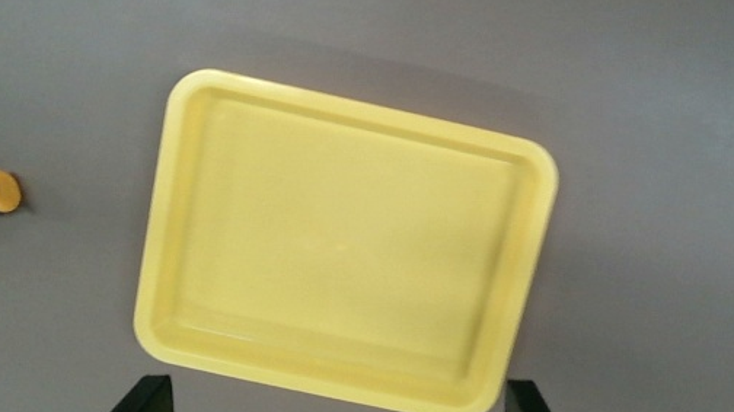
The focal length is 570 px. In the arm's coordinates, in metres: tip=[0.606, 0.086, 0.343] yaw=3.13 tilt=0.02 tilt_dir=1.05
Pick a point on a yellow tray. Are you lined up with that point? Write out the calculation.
Yellow tray: pixel (341, 245)
Spot straight below the gripper: (371, 199)
Offset right in the picture ≈ -0.028 m
Offset up in the picture ≈ -0.041 m
Picture right, in the arm's axes = (cos(yaw), sin(yaw)) = (cos(3.13), sin(3.13)) = (-1.000, 0.012)
Picture up, in the arm's axes = (-sin(yaw), cos(yaw)) = (-0.012, -1.000)
Move = offset right × picture right + offset up × picture up = -0.028 × (-1.000, 0.012) + (-0.041) × (-0.012, -1.000) = (0.028, 0.041) m
New position = tip + move = (0.606, 0.086) + (0.028, 0.041) = (0.634, 0.127) m
Distance to move = √(0.028² + 0.041²) = 0.050 m
Lined up (within 0.02 m)? 0.050 ≥ 0.02, so no
